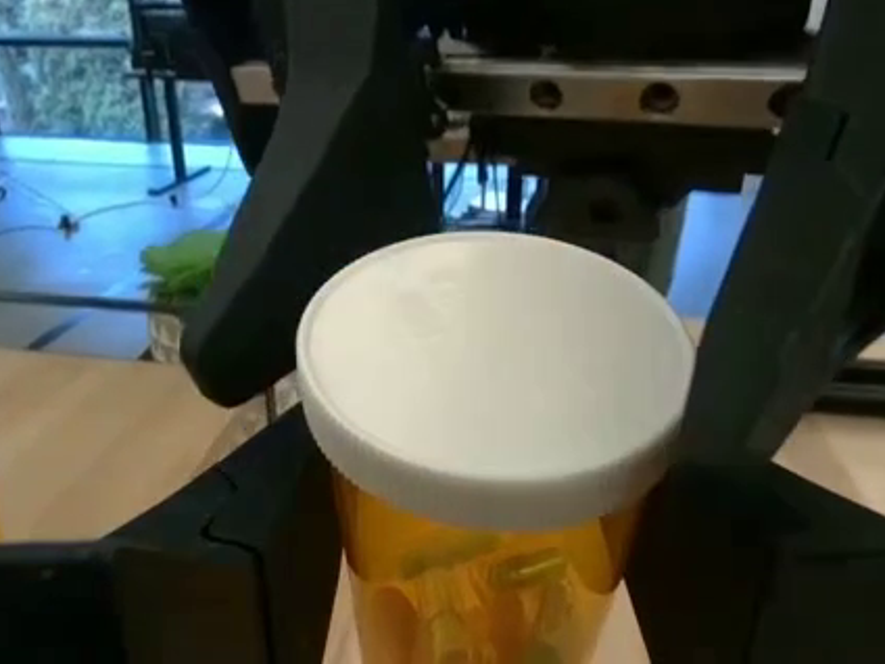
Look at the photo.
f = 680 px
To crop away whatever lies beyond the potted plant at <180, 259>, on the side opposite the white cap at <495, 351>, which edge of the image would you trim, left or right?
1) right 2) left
2
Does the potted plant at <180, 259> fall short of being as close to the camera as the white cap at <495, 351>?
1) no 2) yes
2
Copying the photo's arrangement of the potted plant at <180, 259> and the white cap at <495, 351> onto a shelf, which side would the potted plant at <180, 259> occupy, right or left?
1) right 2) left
2
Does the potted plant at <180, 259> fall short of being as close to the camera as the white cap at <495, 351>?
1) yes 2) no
1
